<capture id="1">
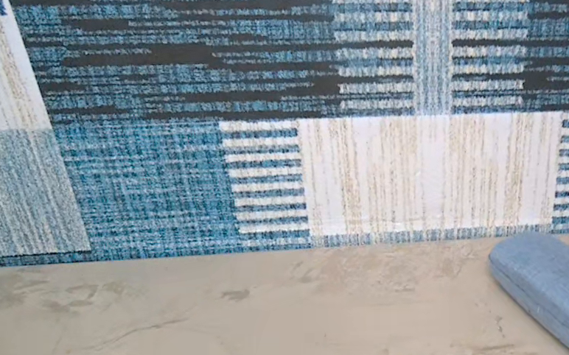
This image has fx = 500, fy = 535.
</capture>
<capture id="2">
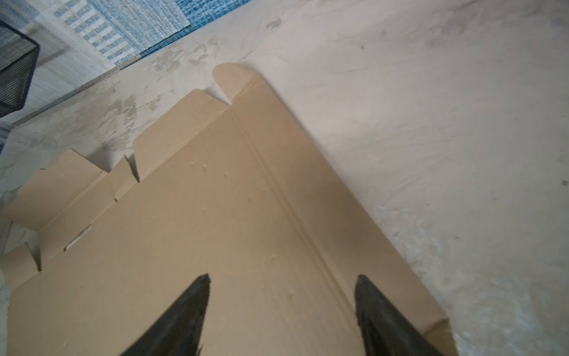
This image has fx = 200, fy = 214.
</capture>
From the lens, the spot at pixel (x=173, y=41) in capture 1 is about 49.2 centimeters away.
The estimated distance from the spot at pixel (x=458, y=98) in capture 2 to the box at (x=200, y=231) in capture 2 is 27.2 centimeters.
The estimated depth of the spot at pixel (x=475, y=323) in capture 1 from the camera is 33.9 centimeters.
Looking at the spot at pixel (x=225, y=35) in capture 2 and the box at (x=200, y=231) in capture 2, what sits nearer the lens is the box at (x=200, y=231) in capture 2.
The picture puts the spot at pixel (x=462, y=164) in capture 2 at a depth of 15.6 centimeters.
